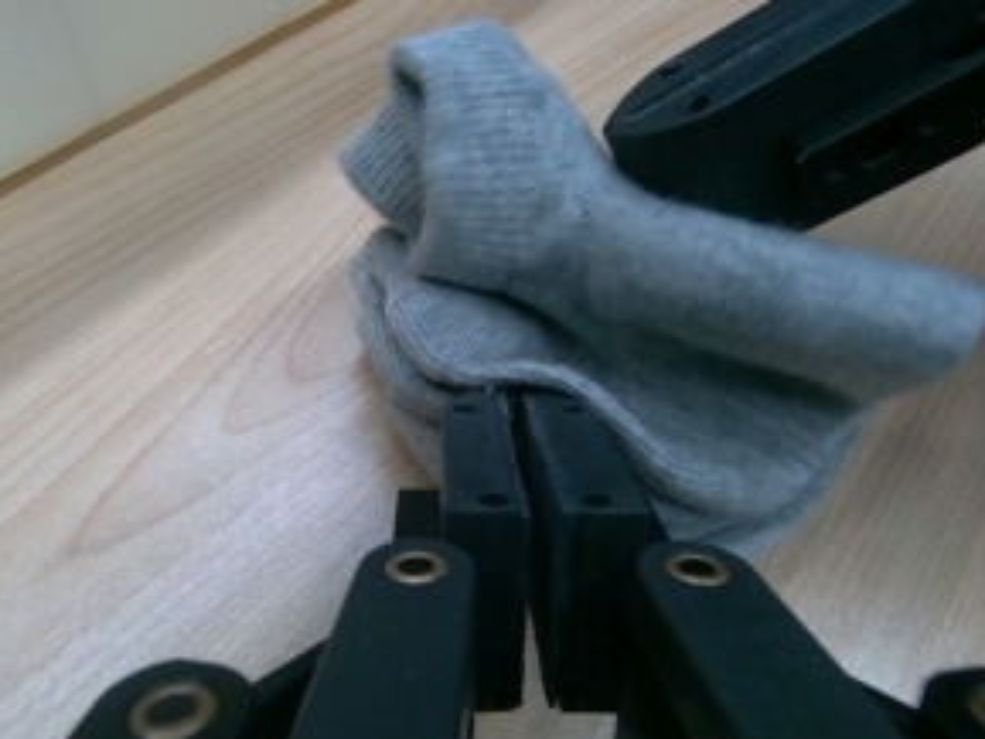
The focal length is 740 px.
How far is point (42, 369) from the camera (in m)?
0.133
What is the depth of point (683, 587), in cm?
6.1
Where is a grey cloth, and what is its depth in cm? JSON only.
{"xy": [727, 332], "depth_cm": 9.1}
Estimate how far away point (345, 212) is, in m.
0.160
